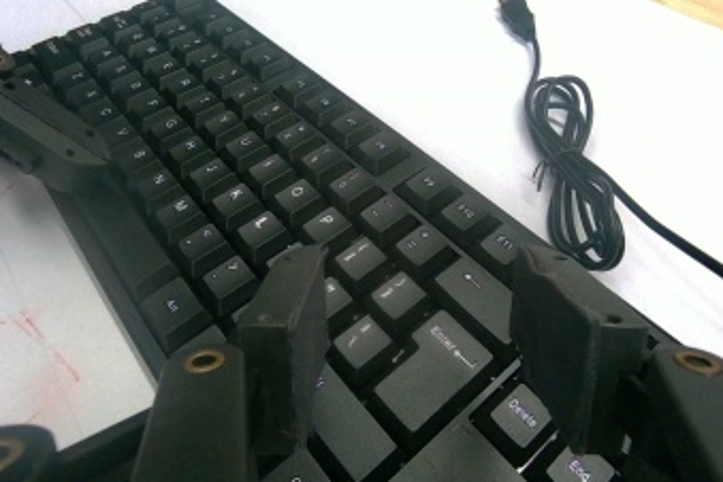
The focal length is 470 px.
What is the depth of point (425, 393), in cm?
13.1
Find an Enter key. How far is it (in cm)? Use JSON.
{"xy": [436, 357], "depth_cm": 13.7}
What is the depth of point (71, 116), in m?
0.176
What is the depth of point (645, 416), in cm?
6.7
